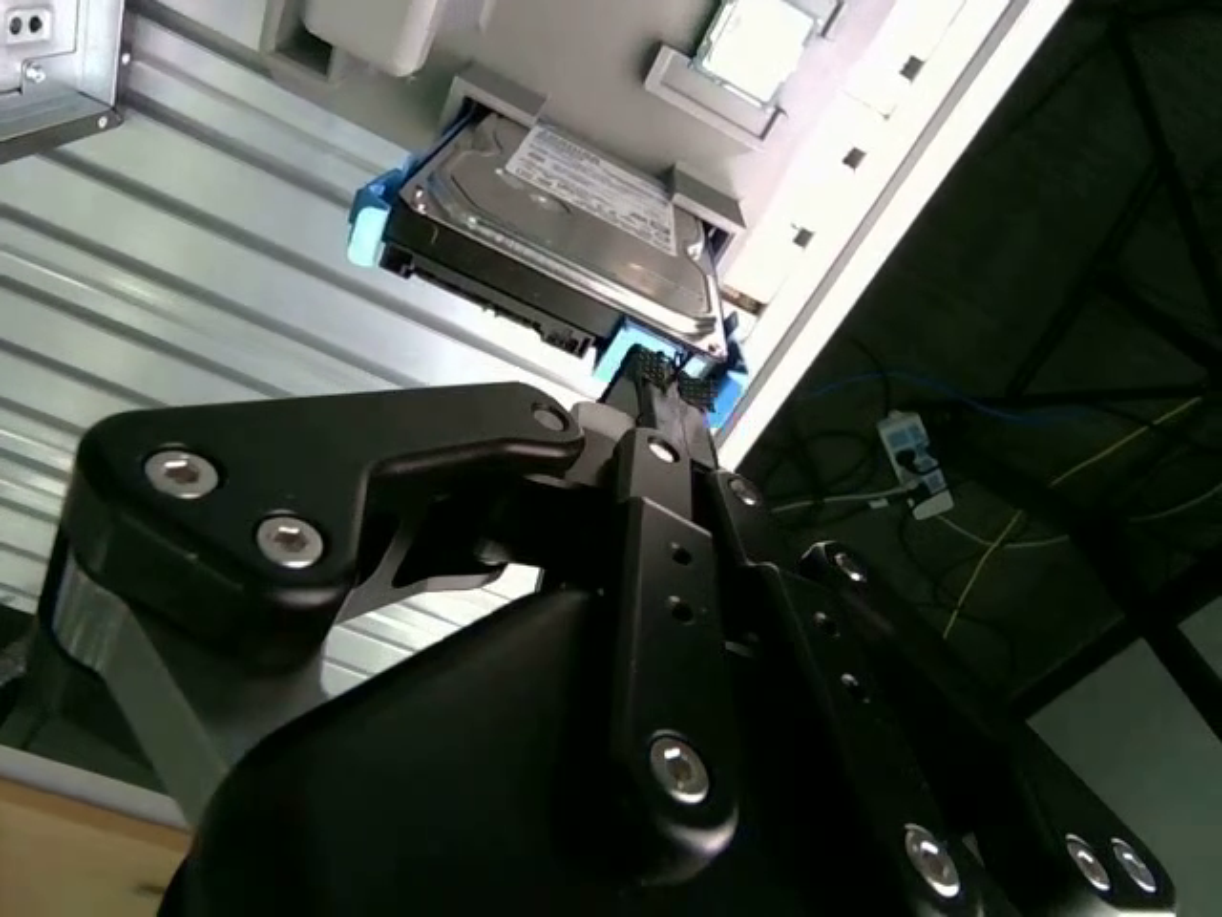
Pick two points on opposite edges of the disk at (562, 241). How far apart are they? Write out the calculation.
True size ~ 9.5 cm
Endpoints: (416, 172), (720, 315)
Size in the image = sqrt((720 - 416)**2 + (315 - 172)**2) = 336 px
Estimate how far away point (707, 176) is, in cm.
32.6
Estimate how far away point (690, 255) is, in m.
0.259
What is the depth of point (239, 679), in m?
0.069
